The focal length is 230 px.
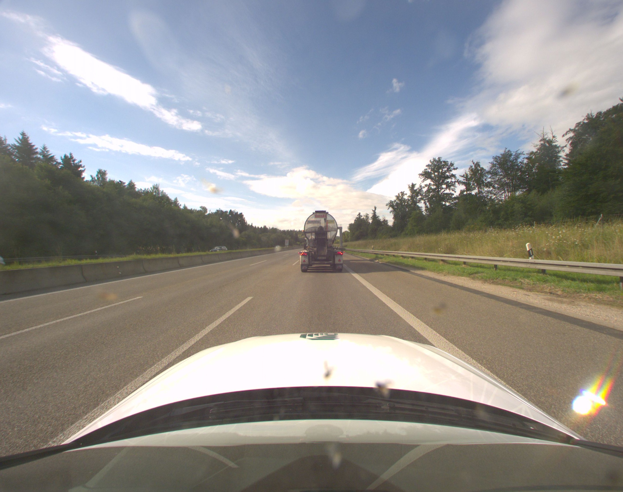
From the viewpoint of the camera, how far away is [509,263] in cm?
900

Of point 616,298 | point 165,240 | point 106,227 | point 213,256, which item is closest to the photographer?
point 616,298

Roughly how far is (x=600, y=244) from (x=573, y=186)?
32.8 m

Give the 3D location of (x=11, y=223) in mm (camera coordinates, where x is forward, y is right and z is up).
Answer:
(23313, -30405, 2073)

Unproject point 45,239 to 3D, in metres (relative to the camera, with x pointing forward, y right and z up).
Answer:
(27.46, -31.89, 0.56)

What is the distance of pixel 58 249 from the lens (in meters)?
28.7

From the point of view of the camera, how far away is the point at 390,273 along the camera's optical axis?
12099mm

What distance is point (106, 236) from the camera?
1471 inches

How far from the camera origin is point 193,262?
19394mm

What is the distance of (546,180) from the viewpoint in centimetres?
5891

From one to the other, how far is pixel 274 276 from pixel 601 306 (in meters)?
10.6

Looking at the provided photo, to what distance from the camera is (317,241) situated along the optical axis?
44.4 ft

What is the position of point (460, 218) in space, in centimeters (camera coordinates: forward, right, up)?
(6232, 3869, 689)

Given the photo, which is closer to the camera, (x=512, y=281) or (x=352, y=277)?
(x=512, y=281)

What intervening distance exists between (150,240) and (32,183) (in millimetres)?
20921

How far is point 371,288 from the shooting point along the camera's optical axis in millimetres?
8111

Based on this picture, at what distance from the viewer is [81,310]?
569 centimetres

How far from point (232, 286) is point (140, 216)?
44.0 meters

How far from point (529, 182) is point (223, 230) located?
96088mm

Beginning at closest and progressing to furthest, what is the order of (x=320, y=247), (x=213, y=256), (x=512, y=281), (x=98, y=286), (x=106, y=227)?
(x=512, y=281) → (x=98, y=286) → (x=320, y=247) → (x=213, y=256) → (x=106, y=227)

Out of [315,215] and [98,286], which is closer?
[98,286]

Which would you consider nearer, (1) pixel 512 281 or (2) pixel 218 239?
(1) pixel 512 281

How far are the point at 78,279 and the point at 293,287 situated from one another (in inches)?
375
